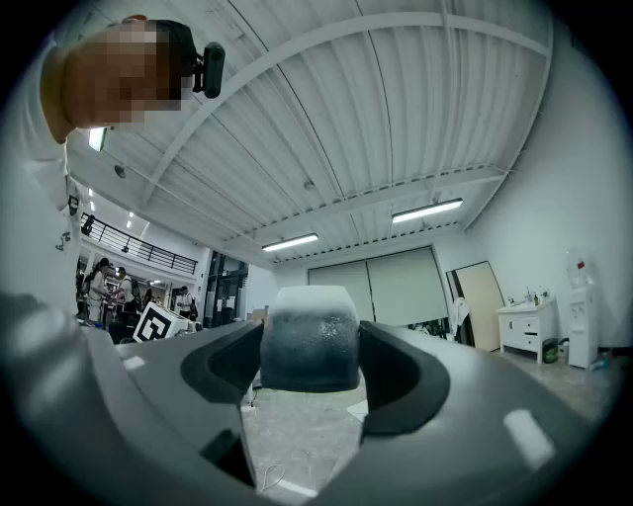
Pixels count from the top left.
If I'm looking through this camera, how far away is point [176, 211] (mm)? 2198
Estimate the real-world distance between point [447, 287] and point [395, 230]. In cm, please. 189.8
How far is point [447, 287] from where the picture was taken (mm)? 2803
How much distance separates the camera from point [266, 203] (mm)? 2304
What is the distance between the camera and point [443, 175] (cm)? 170.5
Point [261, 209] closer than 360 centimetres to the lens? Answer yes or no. Yes
